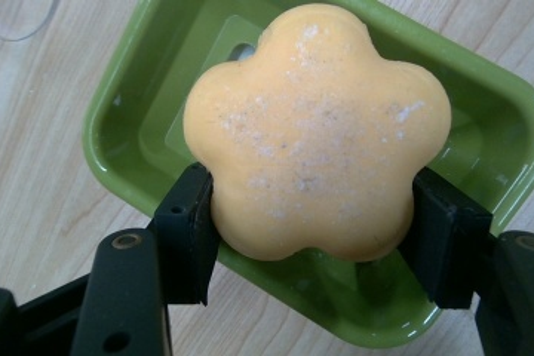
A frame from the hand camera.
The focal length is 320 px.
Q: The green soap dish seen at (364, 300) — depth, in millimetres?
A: Approx. 106 millimetres.
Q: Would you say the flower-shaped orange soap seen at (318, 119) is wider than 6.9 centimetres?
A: No.
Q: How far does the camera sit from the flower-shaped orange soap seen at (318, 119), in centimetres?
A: Approx. 6.0 centimetres.
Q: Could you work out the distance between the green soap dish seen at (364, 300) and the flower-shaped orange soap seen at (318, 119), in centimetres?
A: Approx. 7.2 centimetres.
